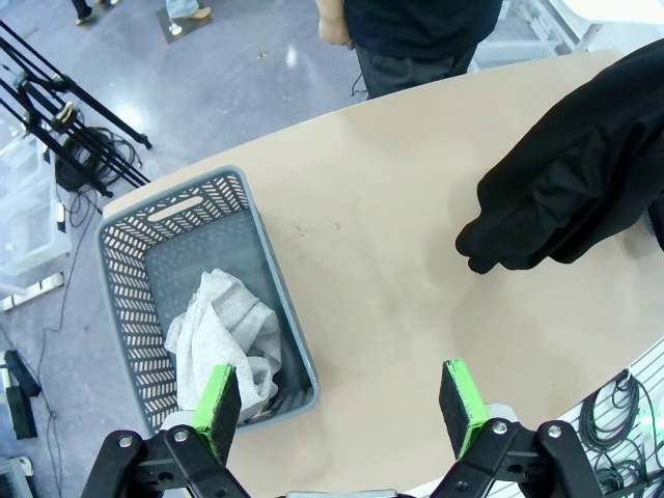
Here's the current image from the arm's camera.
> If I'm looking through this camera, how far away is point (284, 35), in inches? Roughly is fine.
Around 67 in
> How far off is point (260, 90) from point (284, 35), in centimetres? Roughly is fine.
Around 38 cm
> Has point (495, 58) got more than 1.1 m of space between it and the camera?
Yes
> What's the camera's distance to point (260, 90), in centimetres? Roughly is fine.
Around 163 cm
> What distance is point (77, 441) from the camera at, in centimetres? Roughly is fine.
Around 132 cm
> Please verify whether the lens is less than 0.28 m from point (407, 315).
No
